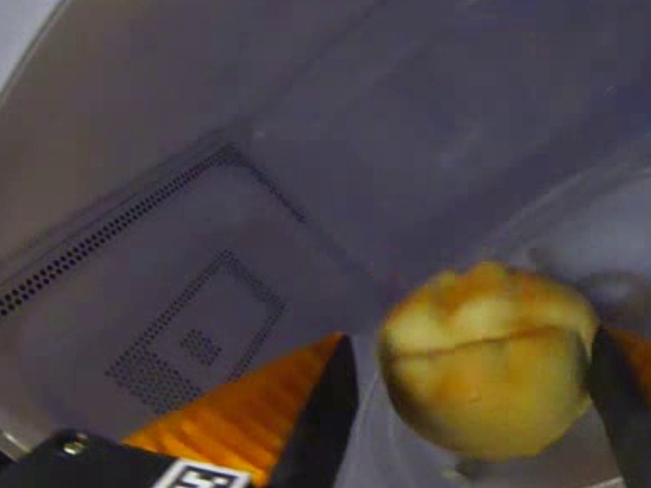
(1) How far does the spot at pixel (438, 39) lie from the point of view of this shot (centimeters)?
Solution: about 25.6 centimeters
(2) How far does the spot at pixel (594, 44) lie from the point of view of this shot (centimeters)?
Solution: about 23.8 centimeters
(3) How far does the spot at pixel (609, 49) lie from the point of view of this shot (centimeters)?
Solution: about 23.8 centimeters
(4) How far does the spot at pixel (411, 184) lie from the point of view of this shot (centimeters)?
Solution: about 30.4 centimeters
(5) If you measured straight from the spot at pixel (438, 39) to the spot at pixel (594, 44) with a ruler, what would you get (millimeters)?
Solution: about 82 millimeters
